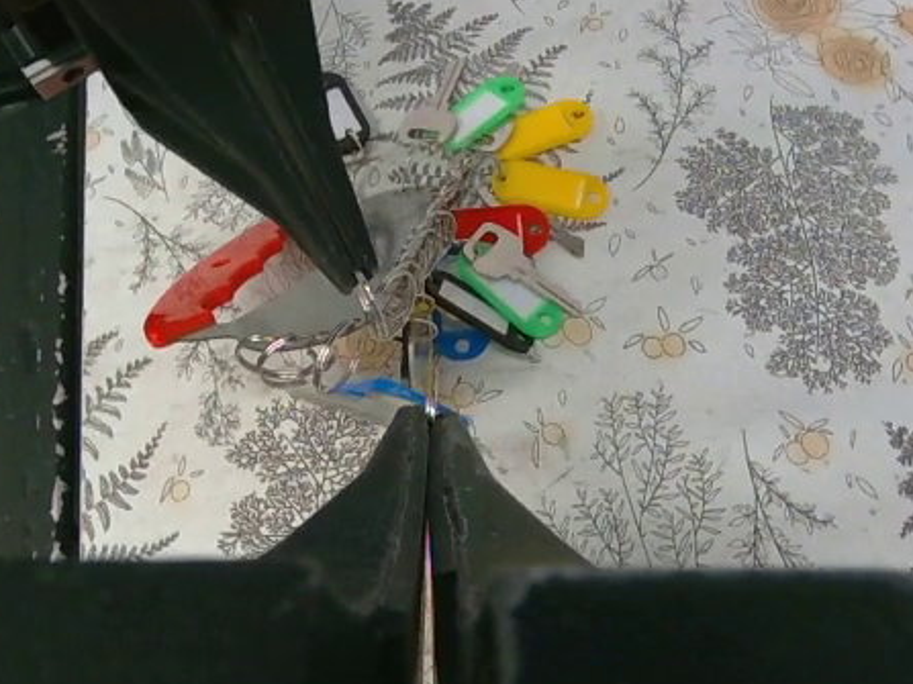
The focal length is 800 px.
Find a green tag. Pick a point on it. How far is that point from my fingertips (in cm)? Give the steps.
Where the fingertips would meet: at (430, 431), depth: about 14.9 cm
Green tag: at (501, 96), depth: about 35.2 cm
Forward = object depth - fingertip depth = 35.2 - 14.9 = 20.3 cm
Right of the fingertips: about 3.0 cm
Down from the fingertips: about -12.2 cm
Total distance = sqrt(forward^2 + right^2 + down^2) = sqrt(20.3^2 + 3.0^2 + (-12.2)^2) = 23.9 cm
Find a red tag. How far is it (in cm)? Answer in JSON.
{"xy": [519, 219], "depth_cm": 32.5}
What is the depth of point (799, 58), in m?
0.353
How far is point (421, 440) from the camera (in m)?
0.125
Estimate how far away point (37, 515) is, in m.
0.294
